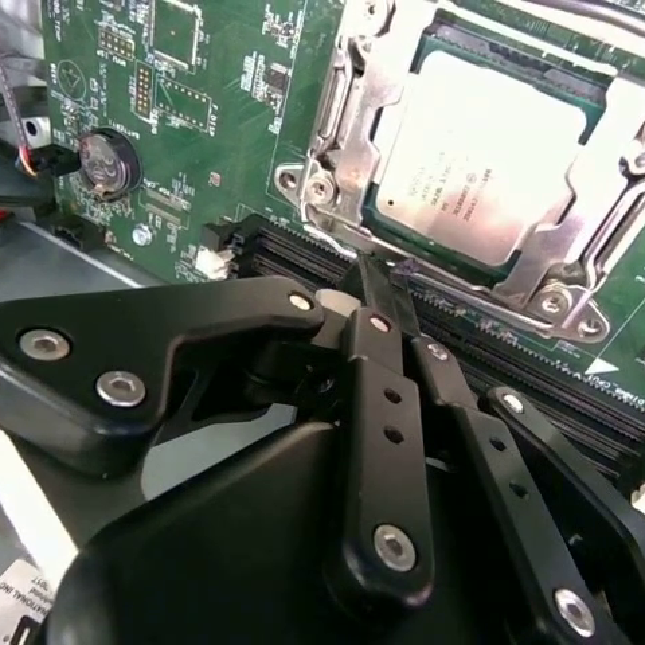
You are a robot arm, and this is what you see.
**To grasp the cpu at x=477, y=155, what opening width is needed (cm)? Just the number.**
4.4

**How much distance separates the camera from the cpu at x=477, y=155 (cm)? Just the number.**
12.4

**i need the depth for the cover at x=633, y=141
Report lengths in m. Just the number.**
0.110

